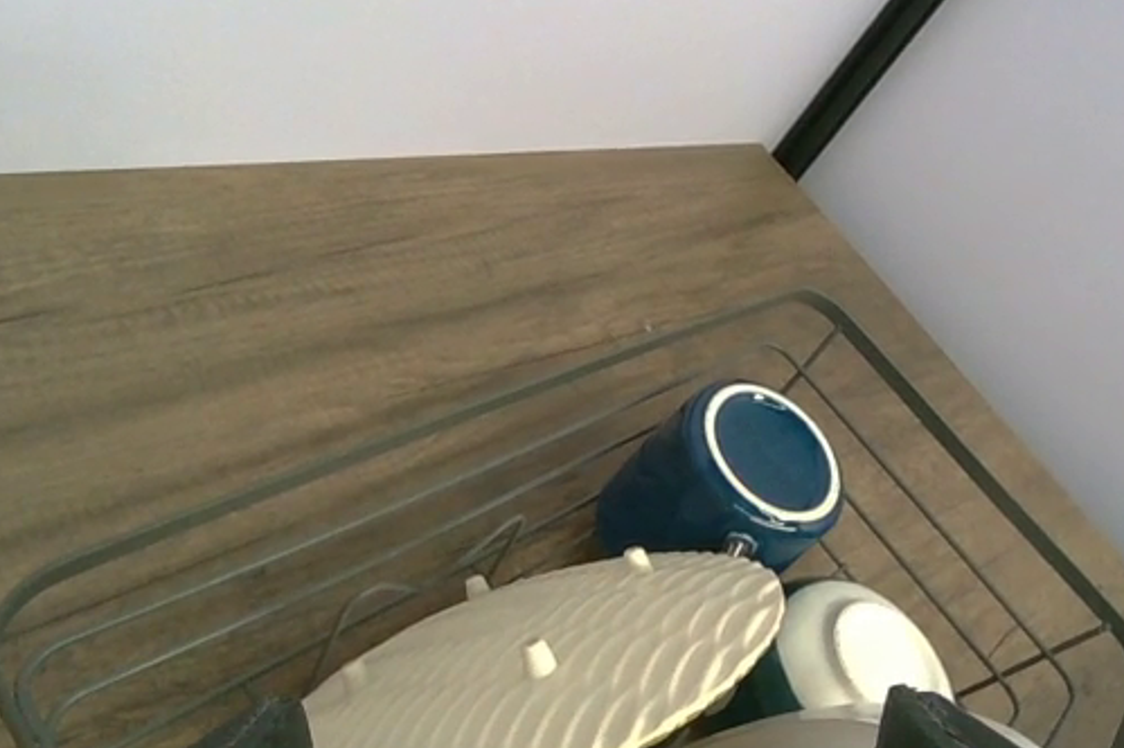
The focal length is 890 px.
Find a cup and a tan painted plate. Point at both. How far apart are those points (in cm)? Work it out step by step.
Cup: at (739, 467), depth: about 37.1 cm
Tan painted plate: at (503, 701), depth: about 23.3 cm
Difference across the image: about 10.2 cm
Depth difference = 37.1 - 23.3 = 13.8 cm
Total distance = sqrt(difference across the image^2 + depth difference^2) = sqrt(10.2^2 + 13.8^2) = 17.2 cm
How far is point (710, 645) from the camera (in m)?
0.238
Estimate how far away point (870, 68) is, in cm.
78.1
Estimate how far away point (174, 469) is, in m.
0.366
